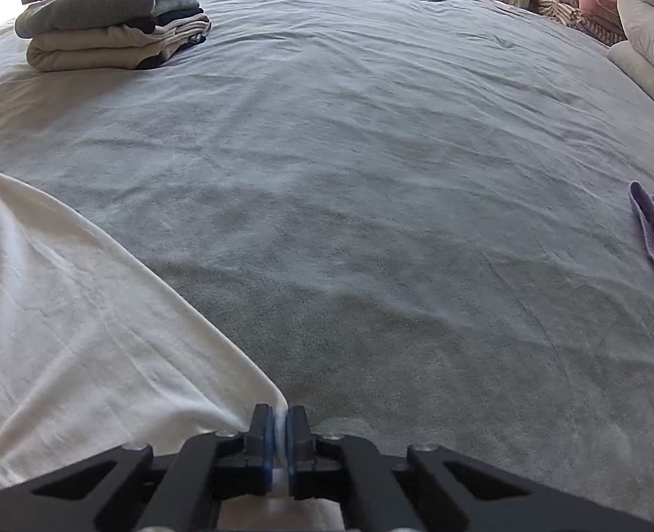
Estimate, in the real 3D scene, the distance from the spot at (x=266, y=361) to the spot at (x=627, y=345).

21.8 centimeters

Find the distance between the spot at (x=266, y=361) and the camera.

17.7 centimeters

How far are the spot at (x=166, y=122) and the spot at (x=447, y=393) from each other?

28.3 centimeters

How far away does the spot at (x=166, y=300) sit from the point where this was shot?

18.6 centimeters

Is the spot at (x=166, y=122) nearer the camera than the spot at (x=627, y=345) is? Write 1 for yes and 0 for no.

0

